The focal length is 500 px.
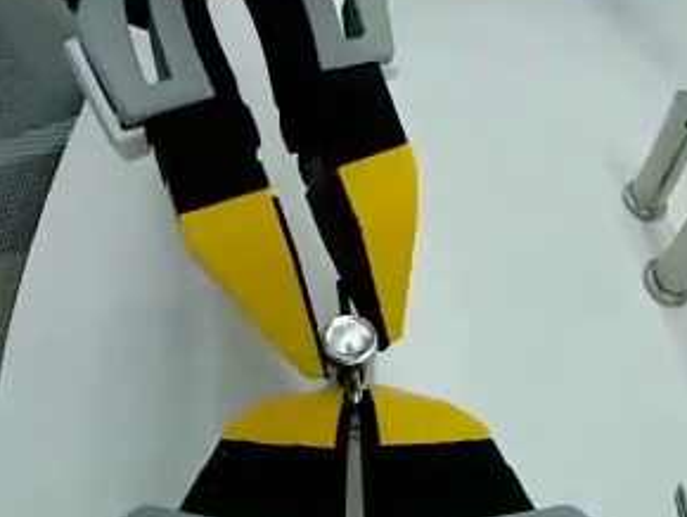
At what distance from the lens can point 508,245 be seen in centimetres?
21.3

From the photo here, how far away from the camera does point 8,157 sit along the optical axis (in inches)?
10.66

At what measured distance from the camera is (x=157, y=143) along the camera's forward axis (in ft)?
0.324

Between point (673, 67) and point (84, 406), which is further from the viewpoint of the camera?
point (673, 67)

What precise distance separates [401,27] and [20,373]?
317mm

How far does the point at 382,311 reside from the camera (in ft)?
0.395

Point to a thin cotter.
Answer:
(351, 380)

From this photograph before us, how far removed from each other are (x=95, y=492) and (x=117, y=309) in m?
0.078

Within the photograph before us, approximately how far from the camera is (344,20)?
11.8 cm

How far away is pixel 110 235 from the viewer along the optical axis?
220 millimetres

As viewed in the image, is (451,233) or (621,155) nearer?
(451,233)

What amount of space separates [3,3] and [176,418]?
287mm

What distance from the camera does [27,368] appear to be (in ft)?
0.582

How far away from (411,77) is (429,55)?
30mm

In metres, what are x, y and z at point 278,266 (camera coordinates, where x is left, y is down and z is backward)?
(0.014, 0.002, -0.108)

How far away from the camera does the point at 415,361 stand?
18.3 centimetres

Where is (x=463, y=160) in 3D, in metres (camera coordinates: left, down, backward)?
(-0.061, -0.048, -0.246)

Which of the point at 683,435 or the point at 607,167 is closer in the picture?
the point at 683,435
